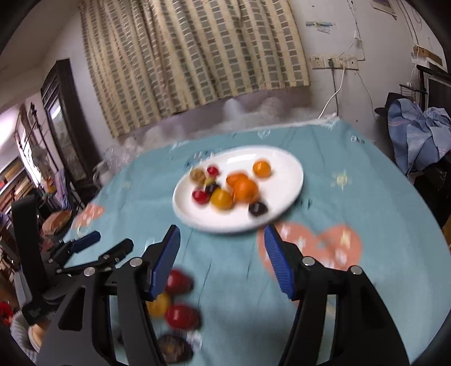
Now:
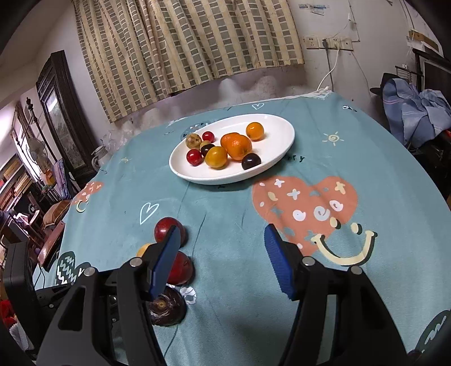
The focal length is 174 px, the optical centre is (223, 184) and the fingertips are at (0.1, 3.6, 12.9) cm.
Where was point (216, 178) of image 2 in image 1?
[222, 225]
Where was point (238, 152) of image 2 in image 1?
[245, 195]
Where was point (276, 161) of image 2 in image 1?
[284, 209]
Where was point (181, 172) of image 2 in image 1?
[186, 212]
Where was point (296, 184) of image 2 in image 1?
[302, 232]
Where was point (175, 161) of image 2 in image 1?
[179, 199]
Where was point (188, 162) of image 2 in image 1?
[193, 203]
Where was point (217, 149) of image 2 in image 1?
[223, 193]
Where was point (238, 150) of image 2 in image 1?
[244, 194]
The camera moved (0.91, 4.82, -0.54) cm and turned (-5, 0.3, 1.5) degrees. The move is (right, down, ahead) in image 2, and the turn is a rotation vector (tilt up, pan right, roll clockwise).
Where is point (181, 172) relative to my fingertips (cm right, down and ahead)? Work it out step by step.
Match in image 1: (186, 212)
Lens distortion: small
Corrected for the turn = (186, 212) rotated by (5, -0.3, -1.5) degrees = (186, 198)
Shift in y = 198 - 172 = 26 px
Pixels from centre = 198 - 184 = 14 px
Depth = (focal length * move down - pixels from centre * move ahead) / shift = (174 * 4.82 - 14 * (-0.54)) / 26 = (838.68 - (-7.56)) / 26 = 846.24 / 26 = 32.5 cm
Right of the camera = (x - centre x) * depth / focal length = (181 - 223) * 32.5 / 174 = -7.8 cm
Down from the camera = (y - centre y) * depth / focal length = (172 - 184) * 32.5 / 174 = -2.2 cm
Offset = (right, down, depth) - fingertips = (-7.8, -2.2, 32.5) - (0.1, 3.6, 12.9) = (-7.9, -5.8, 19.6) cm
Would closing now pinch that exact spot? no
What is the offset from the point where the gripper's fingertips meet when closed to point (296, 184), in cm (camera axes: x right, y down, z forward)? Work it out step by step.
Match in image 1: (302, 232)
Lens distortion: too large to triangulate
Estimated depth ~ 23.1 cm
Right of the camera ~ 10.3 cm
Down from the camera ~ 0.0 cm
Offset = (right, down, depth) - fingertips = (10.3, 0.0, 23.1) - (0.1, 3.6, 12.9) = (10.2, -3.6, 10.2) cm
Would closing now pinch that exact spot? no
